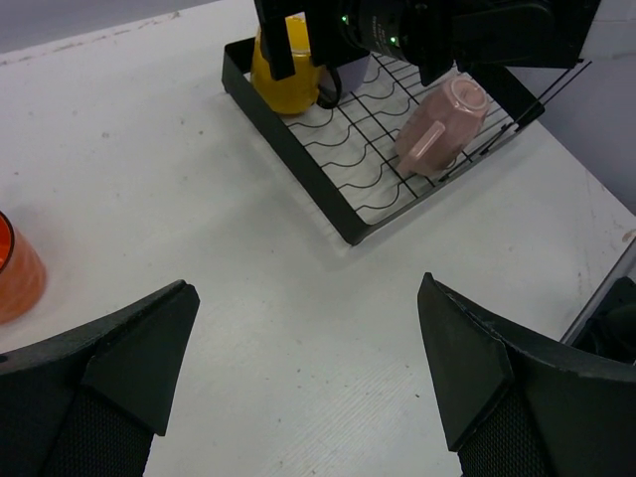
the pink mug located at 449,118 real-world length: 13.5 cm
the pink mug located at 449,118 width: 7.5 cm
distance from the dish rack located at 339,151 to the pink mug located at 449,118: 15.0 cm
